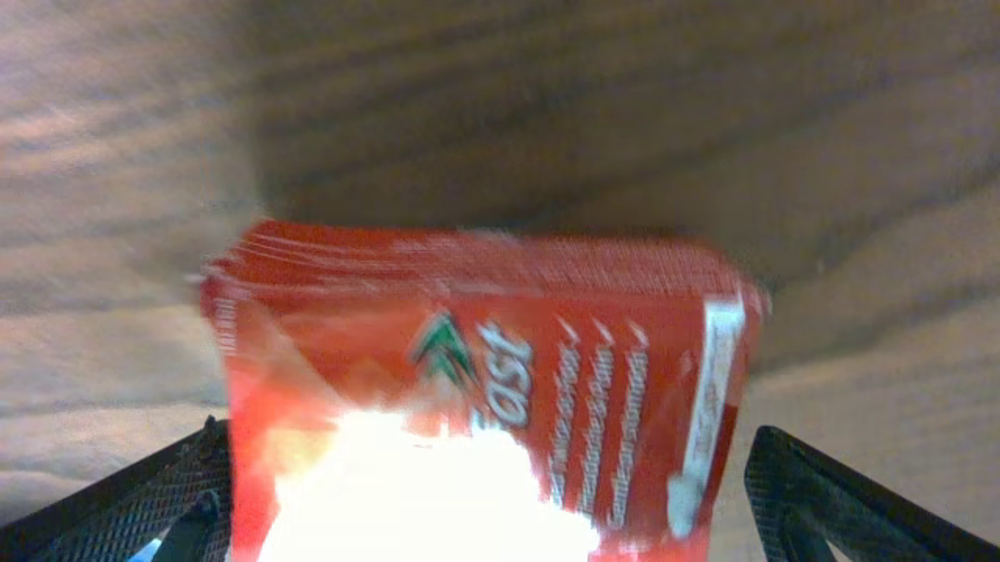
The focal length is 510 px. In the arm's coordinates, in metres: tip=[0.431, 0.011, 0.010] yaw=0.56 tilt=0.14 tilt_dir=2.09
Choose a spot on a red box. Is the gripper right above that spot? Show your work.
Red box: pixel (486, 359)
Going straight down, the gripper lands at: (494, 464)
Error right in the image ≈ 0.000 m
Error up in the image ≈ 0.027 m
Image right, in the arm's axes = (cos(yaw), sin(yaw)) = (cos(0.56), sin(0.56)) = (0.847, 0.531)
Image up, in the arm's axes = (-sin(yaw), cos(yaw)) = (-0.531, 0.847)
Move = error right × image right + error up × image up = 0.000 × (0.847, 0.531) + 0.027 × (-0.531, 0.847) = (-0.014, 0.023) m
New position = tip + move = (0.431, 0.011) + (-0.014, 0.023) = (0.417, 0.034) m
Distance to move = √((-0.014)² + 0.023²) = 0.027 m
Lined up (within 0.02 m)? 0.027 ≥ 0.02, so no
